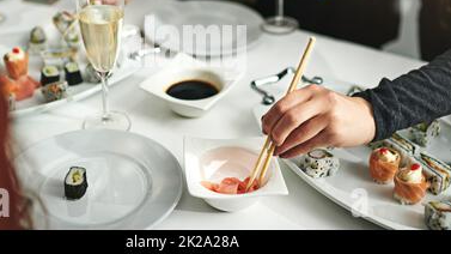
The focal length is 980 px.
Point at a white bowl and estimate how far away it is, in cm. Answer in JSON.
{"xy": [227, 167], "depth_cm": 120.3}
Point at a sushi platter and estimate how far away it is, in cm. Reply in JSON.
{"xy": [383, 171], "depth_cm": 116.7}
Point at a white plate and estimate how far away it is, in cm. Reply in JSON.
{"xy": [110, 180], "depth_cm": 120.5}
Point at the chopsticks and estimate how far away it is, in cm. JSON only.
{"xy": [269, 143], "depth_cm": 117.5}
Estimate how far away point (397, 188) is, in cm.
114.1
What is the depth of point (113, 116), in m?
1.332
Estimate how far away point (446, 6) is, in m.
1.811
